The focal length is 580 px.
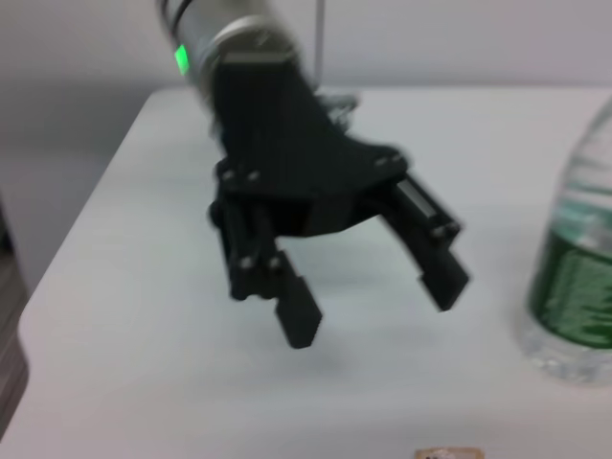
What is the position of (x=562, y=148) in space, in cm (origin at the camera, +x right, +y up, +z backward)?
(23.9, 7.6, -54.2)

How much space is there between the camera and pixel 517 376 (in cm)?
31.0

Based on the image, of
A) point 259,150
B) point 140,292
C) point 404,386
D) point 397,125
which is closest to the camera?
point 259,150

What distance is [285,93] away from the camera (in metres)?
0.253

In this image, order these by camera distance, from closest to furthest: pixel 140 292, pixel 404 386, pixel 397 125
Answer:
1. pixel 404 386
2. pixel 140 292
3. pixel 397 125

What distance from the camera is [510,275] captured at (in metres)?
0.383

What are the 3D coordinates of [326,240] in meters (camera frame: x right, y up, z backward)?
(0.014, -0.008, -0.414)

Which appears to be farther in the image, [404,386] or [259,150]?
[404,386]

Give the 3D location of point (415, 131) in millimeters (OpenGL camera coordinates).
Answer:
(108, 96, -571)

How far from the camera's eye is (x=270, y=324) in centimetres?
34.1

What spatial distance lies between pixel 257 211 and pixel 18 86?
587mm

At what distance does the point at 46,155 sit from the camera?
2.424ft

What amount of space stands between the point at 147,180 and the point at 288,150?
0.278 m

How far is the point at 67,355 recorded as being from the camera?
320 millimetres

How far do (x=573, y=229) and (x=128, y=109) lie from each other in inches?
22.49

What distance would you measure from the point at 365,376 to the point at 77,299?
182 mm

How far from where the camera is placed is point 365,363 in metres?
0.316

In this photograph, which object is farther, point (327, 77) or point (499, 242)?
point (327, 77)

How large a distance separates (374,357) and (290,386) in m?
0.050

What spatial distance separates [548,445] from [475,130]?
363 millimetres

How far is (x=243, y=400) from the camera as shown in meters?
0.295

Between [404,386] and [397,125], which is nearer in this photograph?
[404,386]

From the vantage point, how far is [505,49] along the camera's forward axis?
0.662 meters
